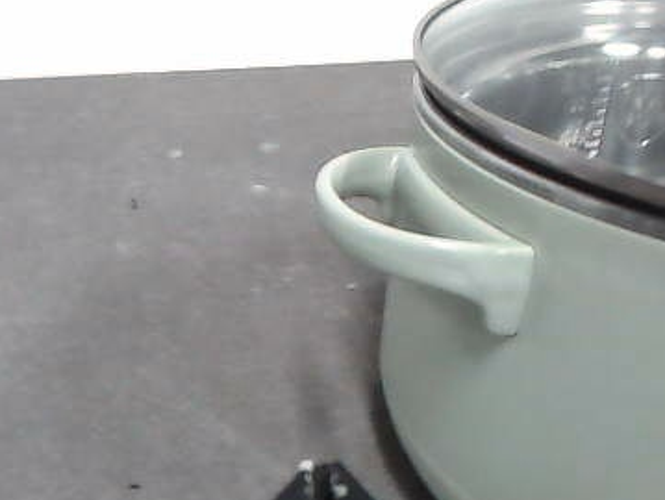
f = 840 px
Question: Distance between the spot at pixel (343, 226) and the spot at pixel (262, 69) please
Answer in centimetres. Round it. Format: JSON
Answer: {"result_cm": 54}

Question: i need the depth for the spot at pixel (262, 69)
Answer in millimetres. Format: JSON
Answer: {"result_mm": 730}

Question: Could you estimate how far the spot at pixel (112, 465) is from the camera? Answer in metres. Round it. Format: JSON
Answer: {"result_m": 0.30}

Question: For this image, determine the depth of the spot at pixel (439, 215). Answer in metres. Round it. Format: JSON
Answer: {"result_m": 0.22}

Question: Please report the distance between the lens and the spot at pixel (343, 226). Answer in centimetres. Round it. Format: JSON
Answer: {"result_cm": 21}

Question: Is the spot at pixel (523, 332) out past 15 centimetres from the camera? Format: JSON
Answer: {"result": true}

